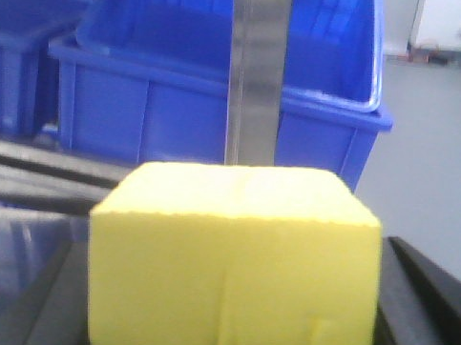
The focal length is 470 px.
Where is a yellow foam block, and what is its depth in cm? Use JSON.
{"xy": [235, 274], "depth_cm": 7.9}
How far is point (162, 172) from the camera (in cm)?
9.9
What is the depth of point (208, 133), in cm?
64.0
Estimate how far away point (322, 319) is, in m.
0.082
